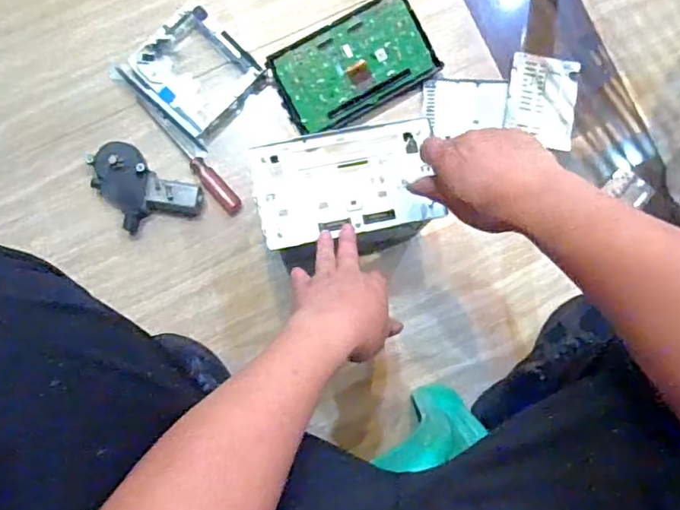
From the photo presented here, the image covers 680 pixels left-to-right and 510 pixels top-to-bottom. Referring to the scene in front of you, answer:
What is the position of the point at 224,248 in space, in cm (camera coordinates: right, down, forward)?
(-15.8, -0.7, 74.0)

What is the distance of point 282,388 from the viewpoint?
0.36 m

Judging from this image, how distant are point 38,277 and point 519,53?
66.7 cm

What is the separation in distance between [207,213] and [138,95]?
0.617 feet

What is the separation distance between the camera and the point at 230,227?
0.74 m

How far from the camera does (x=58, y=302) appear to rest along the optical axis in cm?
36.1

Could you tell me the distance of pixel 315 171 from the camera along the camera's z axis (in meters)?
0.58

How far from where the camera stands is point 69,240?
0.75 metres

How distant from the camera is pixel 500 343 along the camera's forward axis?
2.391 feet

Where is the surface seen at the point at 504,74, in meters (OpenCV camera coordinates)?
(0.230, -0.250, 0.759)

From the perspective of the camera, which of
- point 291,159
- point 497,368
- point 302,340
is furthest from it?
point 497,368

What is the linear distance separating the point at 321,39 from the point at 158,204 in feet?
1.00

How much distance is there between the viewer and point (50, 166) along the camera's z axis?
75.9cm

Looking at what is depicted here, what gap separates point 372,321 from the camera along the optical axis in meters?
0.45

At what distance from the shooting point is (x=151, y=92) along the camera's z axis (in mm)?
730

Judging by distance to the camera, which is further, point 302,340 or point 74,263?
point 74,263

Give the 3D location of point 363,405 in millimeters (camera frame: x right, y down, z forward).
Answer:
(33, 202, 712)

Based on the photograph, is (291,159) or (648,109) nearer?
(291,159)

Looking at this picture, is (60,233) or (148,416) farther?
(60,233)

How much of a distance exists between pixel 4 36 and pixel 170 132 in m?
0.28

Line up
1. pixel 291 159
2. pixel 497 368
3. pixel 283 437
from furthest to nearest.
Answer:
pixel 497 368 → pixel 291 159 → pixel 283 437

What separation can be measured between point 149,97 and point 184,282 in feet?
0.83

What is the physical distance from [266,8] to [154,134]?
0.805ft
